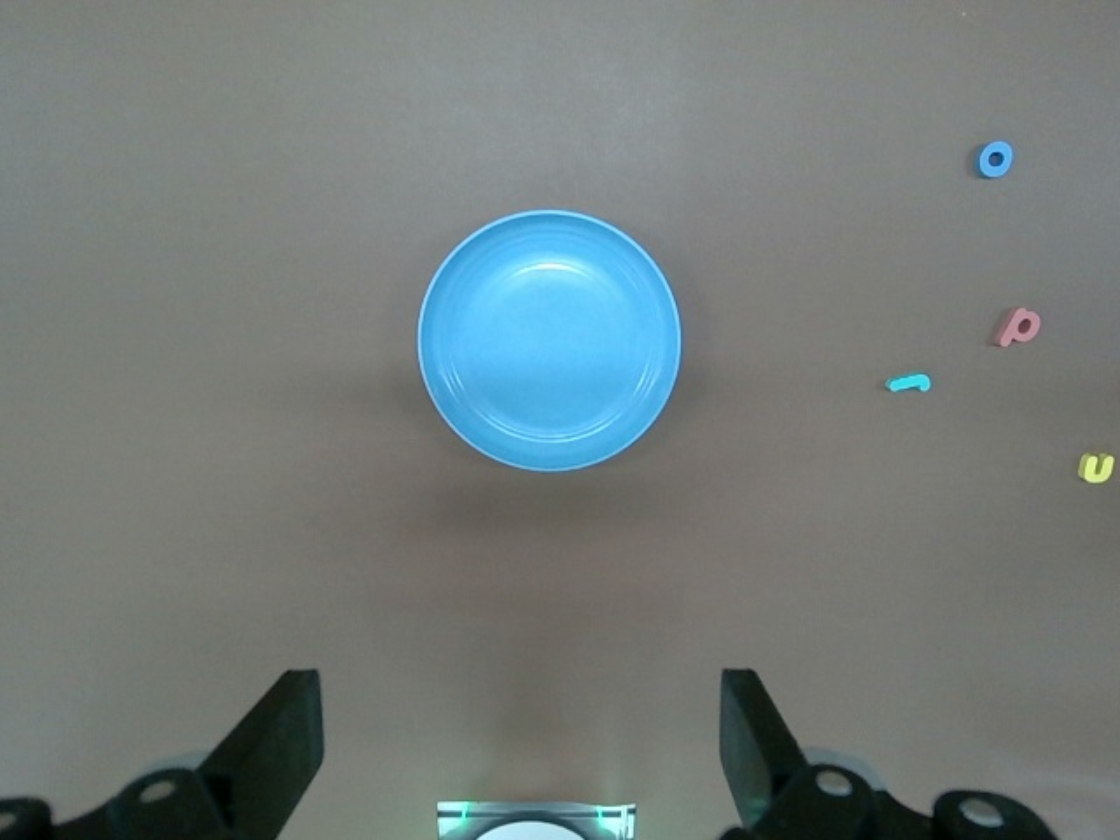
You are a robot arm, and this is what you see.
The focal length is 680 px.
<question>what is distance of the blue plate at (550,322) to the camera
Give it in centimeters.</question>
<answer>52.5</answer>
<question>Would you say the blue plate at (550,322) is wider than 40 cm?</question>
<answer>Nope</answer>
